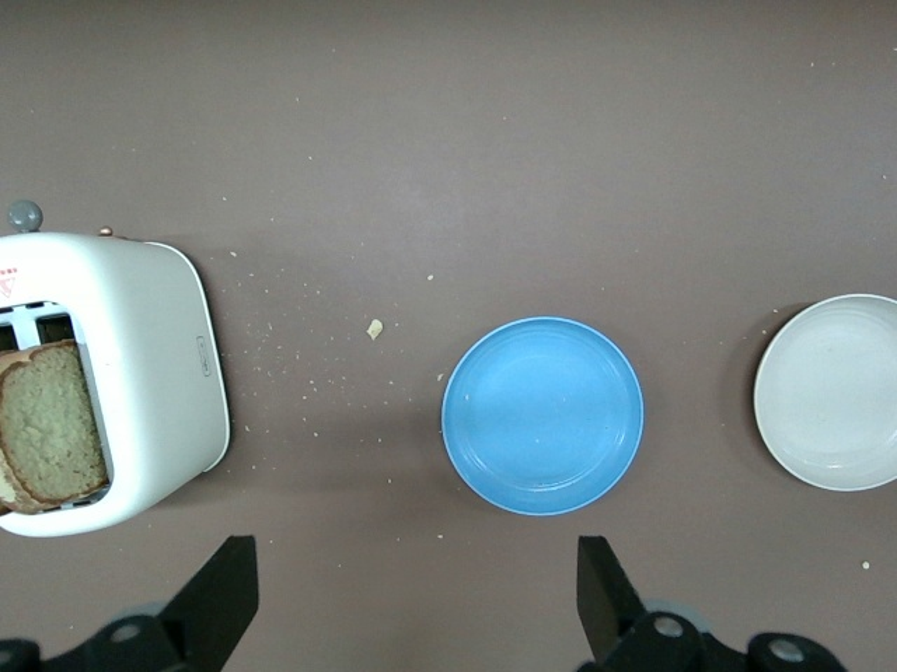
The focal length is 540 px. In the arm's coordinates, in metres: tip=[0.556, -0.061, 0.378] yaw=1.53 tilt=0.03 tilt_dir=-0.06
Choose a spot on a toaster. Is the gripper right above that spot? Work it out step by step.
Toaster: pixel (117, 294)
Spot straight below the gripper: (443, 360)
Error right in the picture ≈ -0.234 m
Error up in the picture ≈ 0.075 m
Picture right, in the arm's axes = (cos(yaw), sin(yaw)) = (cos(1.53), sin(1.53)) = (0.041, 0.999)
Picture up, in the arm's axes = (-sin(yaw), cos(yaw)) = (-0.999, 0.041)
Move = error right · picture right + error up · picture up = -0.234 · (0.041, 0.999) + 0.075 · (-0.999, 0.041) = (-0.085, -0.231) m
Target = tip + move = (0.556, -0.061) + (-0.085, -0.231) = (0.471, -0.292) m
Length of the move = √((-0.085)² + (-0.231)²) = 0.246 m
Lined up (within 0.02 m)? 0.246 ≥ 0.02, so no
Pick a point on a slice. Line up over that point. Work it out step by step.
Slice: pixel (51, 454)
Spot straight below the gripper: (443, 360)
Error right in the picture ≈ -0.284 m
Error up in the picture ≈ -0.041 m
Picture right, in the arm's axes = (cos(yaw), sin(yaw)) = (cos(1.53), sin(1.53)) = (0.041, 0.999)
Picture up, in the arm's axes = (-sin(yaw), cos(yaw)) = (-0.999, 0.041)
Move = error right · picture right + error up · picture up = -0.284 · (0.041, 0.999) + (-0.041) · (-0.999, 0.041) = (0.029, -0.285) m
Target = tip + move = (0.556, -0.061) + (0.029, -0.285) = (0.585, -0.346) m
Length of the move = √(0.029² + (-0.285)²) = 0.286 m
Lined up to begin with (within 0.02 m)? 0.286 ≥ 0.02, so no
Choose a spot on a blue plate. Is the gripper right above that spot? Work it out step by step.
Blue plate: pixel (543, 409)
Spot straight below the gripper: (443, 360)
Error right in the picture ≈ 0.099 m
Error up in the picture ≈ -0.051 m
Picture right, in the arm's axes = (cos(yaw), sin(yaw)) = (cos(1.53), sin(1.53)) = (0.041, 0.999)
Picture up, in the arm's axes = (-sin(yaw), cos(yaw)) = (-0.999, 0.041)
Move = error right · picture right + error up · picture up = 0.099 · (0.041, 0.999) + (-0.051) · (-0.999, 0.041) = (0.055, 0.097) m
Target = tip + move = (0.556, -0.061) + (0.055, 0.097) = (0.611, 0.036) m
Length of the move = √(0.055² + 0.097²) = 0.112 m
Lined up (within 0.02 m)? 0.112 ≥ 0.02, so no
